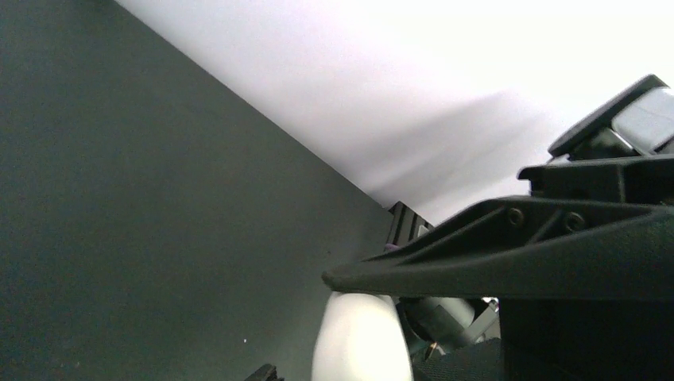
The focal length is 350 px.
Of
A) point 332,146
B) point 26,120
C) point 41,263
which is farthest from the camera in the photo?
point 332,146

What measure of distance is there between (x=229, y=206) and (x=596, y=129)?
0.451 m

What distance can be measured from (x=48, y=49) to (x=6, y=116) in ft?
0.484

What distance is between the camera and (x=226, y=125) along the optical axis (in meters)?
0.569

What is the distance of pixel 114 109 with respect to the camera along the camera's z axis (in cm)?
45.9

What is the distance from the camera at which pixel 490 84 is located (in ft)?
1.801

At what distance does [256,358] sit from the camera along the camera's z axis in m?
0.354

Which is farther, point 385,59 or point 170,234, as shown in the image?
point 385,59

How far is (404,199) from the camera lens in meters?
0.703

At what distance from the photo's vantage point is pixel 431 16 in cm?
52.2

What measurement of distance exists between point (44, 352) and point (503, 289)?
33.9 cm

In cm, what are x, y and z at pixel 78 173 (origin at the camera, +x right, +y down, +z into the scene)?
(-28.6, -2.2, 37.5)

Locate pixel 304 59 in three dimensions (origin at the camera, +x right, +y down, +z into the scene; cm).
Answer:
(-6.1, -23.4, 60.5)

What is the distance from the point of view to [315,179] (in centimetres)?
61.0

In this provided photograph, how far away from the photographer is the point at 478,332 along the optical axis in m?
0.360

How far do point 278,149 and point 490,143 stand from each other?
0.369m

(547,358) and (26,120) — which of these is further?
(26,120)

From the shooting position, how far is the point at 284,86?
0.639m

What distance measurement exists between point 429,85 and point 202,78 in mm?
399

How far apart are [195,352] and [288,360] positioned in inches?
3.85

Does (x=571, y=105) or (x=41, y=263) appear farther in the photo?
(x=571, y=105)

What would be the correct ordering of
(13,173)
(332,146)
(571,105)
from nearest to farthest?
(13,173)
(571,105)
(332,146)

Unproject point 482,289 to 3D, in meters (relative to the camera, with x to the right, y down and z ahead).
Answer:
(0.040, 0.027, 0.096)
